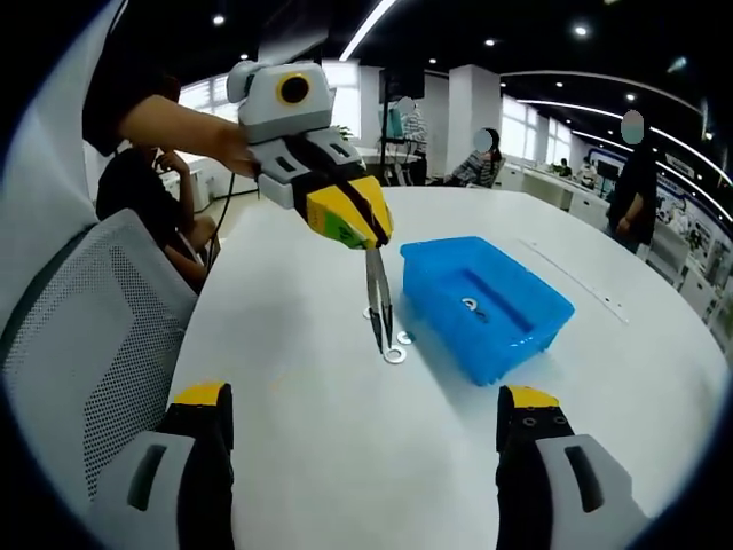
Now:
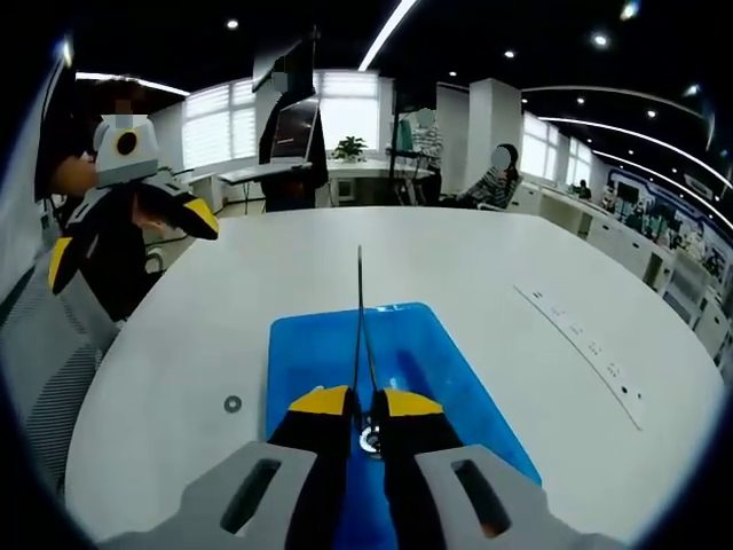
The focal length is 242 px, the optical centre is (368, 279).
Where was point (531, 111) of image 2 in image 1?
[510, 94]
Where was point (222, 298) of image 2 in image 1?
[308, 254]
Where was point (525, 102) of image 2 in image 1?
[503, 86]
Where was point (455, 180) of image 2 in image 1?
[437, 164]
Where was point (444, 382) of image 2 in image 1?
[501, 278]
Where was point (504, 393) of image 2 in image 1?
hidden
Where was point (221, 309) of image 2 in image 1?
[313, 261]
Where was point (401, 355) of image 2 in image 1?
[467, 272]
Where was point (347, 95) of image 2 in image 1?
hidden
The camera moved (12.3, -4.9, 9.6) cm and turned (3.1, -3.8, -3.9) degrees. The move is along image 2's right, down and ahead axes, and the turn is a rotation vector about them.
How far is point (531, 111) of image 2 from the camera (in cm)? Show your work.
In image 1: (510, 94)
Lens distortion: too large to triangulate
Estimated depth ≈ 339.1 cm
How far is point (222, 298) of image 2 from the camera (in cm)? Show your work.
In image 1: (308, 254)
Lens distortion: too large to triangulate
Estimated depth ≈ 27.3 cm
